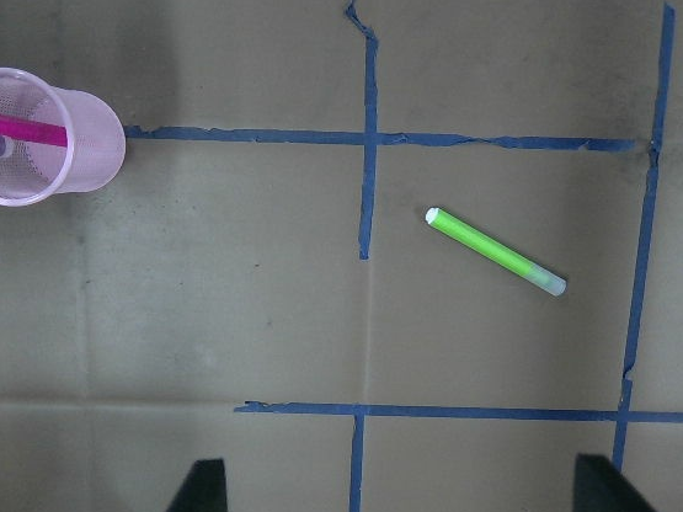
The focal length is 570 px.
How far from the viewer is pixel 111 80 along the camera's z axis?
0.470 metres

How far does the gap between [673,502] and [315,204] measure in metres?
0.432

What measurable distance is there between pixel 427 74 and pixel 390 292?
0.604ft

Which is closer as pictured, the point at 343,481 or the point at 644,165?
the point at 644,165

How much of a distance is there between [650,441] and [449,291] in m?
0.235

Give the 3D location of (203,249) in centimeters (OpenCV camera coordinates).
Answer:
(-11.8, -0.6, 49.1)

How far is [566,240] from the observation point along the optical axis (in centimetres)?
48.2

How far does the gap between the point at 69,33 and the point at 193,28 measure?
10.0cm

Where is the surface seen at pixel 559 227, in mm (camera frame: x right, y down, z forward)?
(186, -25, 480)

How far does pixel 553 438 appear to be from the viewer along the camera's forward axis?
511 millimetres

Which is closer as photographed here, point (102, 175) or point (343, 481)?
point (102, 175)

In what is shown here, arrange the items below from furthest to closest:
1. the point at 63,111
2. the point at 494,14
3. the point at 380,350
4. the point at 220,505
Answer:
1. the point at 380,350
2. the point at 494,14
3. the point at 63,111
4. the point at 220,505

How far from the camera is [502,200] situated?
1.567ft

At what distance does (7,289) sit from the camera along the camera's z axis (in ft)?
1.643

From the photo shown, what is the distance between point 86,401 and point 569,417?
0.435 m

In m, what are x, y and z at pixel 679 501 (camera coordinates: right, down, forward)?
(0.316, 0.230, 0.518)

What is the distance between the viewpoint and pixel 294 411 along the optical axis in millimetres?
513

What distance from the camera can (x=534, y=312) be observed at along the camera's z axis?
0.493 m

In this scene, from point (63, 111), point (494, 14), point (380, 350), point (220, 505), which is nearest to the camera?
point (220, 505)

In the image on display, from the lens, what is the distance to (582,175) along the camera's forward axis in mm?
472

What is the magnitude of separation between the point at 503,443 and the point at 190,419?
28.5 cm

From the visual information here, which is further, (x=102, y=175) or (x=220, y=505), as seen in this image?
(x=102, y=175)

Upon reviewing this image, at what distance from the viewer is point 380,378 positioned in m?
0.506
